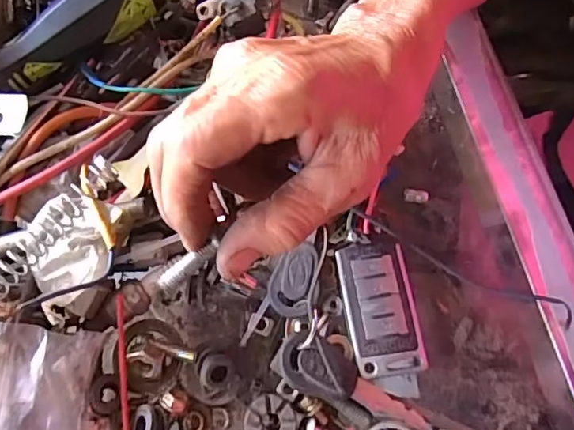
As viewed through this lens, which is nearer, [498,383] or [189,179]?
[189,179]

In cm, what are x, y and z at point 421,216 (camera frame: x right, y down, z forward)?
(6.8, -0.1, 28.2)

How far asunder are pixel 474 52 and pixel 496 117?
43mm

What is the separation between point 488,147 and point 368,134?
12.2 cm

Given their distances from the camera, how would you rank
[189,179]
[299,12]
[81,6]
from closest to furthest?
1. [189,179]
2. [81,6]
3. [299,12]

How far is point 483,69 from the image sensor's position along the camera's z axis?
1.024 feet

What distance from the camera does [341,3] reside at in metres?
0.31

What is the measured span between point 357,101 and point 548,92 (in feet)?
3.61

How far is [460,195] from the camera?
287 mm

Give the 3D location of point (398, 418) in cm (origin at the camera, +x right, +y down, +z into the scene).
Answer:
(4.7, 8.4, 25.0)

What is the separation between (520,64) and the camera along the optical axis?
1.20m

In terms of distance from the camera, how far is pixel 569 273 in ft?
0.94

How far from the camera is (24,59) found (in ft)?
0.80

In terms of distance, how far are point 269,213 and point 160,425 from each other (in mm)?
108

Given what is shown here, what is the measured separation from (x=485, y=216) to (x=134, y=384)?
0.19m

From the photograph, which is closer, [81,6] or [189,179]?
[189,179]

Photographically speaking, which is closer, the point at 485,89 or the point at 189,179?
the point at 189,179

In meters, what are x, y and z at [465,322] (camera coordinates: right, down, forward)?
(0.082, 0.047, 0.266)

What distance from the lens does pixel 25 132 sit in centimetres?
25.3

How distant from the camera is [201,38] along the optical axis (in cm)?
26.7

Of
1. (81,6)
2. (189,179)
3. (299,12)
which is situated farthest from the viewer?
(299,12)

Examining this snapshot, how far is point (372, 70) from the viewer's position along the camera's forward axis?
0.21m

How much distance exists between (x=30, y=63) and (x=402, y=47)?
0.18m
